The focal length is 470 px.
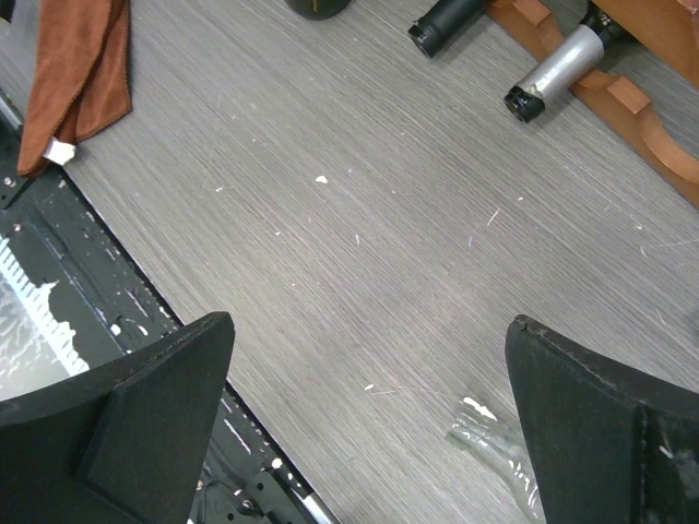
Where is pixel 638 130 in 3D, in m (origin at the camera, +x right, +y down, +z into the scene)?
(0.199, -0.090, 0.313)

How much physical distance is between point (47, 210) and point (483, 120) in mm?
471

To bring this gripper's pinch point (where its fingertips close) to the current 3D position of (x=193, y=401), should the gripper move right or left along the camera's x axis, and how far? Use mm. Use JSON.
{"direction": "left", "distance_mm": 45}

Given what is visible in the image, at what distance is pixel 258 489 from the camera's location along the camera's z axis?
0.403 meters

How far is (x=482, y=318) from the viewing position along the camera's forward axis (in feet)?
1.195

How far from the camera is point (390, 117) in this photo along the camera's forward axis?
0.409 metres

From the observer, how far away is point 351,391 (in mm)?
394

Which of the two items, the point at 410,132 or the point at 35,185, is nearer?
the point at 410,132

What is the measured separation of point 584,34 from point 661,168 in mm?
107

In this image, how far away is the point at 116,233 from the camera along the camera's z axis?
499mm

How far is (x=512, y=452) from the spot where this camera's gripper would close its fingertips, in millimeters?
227

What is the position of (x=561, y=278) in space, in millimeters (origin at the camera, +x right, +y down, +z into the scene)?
(160, 13, 347)

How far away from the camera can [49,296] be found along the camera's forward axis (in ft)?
1.697

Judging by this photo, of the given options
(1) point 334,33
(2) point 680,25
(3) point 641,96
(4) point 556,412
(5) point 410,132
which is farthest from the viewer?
(1) point 334,33

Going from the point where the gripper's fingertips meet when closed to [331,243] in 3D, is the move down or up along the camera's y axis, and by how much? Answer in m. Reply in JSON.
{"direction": "up", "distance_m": 0.036}

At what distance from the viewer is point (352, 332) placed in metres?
0.400

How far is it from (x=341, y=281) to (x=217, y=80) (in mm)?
242

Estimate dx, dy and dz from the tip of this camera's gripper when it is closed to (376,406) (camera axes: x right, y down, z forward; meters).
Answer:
(0.017, 0.099, 0.237)

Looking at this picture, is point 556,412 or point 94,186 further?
point 94,186

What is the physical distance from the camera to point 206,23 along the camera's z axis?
0.489m

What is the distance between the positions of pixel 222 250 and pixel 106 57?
26.1 cm

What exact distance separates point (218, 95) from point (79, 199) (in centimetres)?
19.6

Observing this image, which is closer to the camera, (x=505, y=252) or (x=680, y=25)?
(x=680, y=25)

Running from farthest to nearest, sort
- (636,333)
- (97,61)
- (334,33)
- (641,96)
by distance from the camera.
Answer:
(97,61), (334,33), (636,333), (641,96)

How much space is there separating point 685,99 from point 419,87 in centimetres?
20.1

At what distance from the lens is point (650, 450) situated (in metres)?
0.069

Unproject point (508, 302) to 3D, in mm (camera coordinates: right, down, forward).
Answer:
(123, 32, 359)
